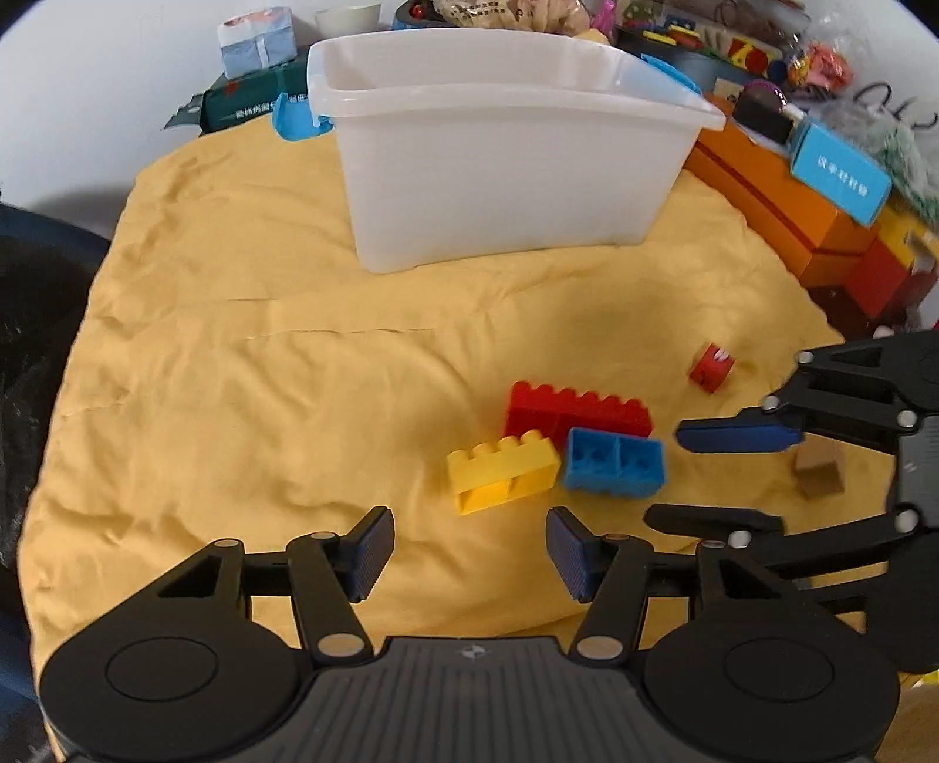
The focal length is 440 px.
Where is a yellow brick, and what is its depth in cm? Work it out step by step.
Location: (502, 471)
Endpoints: (449, 486), (558, 456)
Size in pixels = √((558 - 449)² + (486 - 456)²) = 113 px
Real size ≈ 5.1 cm
Distance from the camera = focal length × real size / size in pixels = 440 × 5.1 / 113 = 19.9 cm
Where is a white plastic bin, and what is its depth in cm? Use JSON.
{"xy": [505, 171], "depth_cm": 23.6}
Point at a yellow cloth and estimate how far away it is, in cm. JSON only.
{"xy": [235, 376], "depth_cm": 22.8}
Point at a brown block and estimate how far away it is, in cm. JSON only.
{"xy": [820, 470], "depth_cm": 19.8}
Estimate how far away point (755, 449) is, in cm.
15.5
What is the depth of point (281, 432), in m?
0.21
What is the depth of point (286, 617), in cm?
16.4
